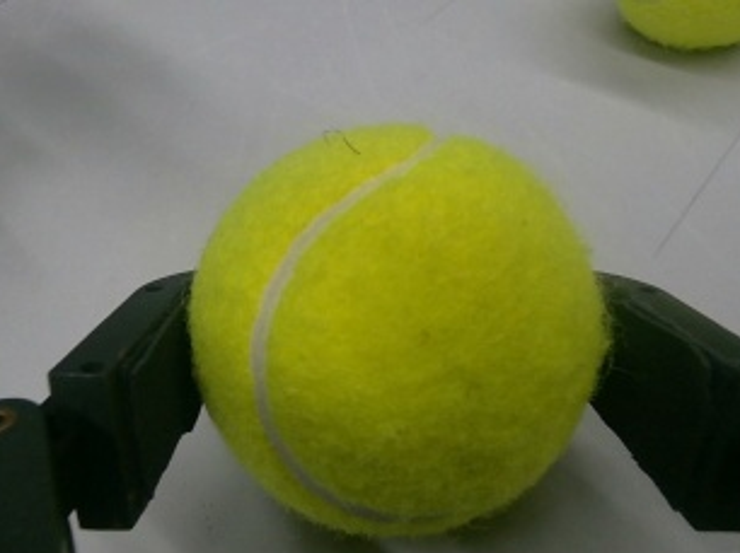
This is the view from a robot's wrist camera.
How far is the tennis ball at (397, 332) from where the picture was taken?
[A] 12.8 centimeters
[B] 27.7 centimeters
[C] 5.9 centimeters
[C] 5.9 centimeters
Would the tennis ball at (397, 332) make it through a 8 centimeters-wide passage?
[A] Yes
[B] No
[A] Yes
